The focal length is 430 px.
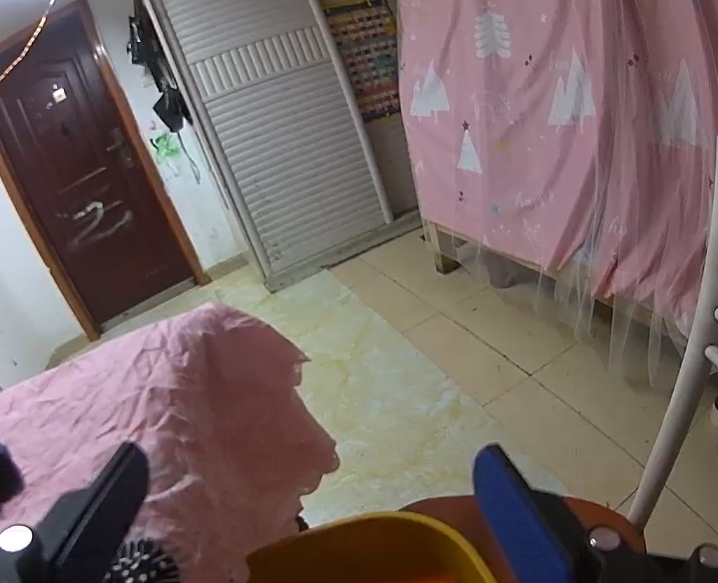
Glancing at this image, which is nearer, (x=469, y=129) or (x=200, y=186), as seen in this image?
(x=469, y=129)

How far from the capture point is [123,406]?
27.5 cm

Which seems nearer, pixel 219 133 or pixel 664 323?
pixel 664 323

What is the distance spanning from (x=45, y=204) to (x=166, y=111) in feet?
3.639

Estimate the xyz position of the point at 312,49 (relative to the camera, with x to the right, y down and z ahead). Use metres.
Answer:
(-0.193, -1.188, 1.864)

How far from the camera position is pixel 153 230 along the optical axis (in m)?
2.421

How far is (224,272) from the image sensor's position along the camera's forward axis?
104.60 inches

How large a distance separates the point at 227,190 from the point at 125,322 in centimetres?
121.5

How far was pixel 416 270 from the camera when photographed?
1.987m

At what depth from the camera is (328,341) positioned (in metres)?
1.679

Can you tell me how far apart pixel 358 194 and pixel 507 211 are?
1.054m

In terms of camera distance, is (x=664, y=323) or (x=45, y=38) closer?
(x=664, y=323)

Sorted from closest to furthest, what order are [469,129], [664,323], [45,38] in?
[664,323], [469,129], [45,38]

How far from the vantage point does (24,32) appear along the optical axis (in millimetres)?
1608

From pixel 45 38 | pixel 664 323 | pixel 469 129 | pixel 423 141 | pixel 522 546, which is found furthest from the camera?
pixel 45 38

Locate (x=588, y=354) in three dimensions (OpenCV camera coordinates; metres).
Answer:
(0.726, 0.179, 1.211)

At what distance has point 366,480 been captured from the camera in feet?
3.480

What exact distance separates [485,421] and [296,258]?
137.7 cm

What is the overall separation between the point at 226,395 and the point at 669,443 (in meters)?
0.437

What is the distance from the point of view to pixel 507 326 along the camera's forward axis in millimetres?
1455

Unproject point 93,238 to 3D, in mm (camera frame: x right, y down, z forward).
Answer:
(-1604, -364, 2275)

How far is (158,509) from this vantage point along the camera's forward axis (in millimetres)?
199

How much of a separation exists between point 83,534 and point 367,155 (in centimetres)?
222.8
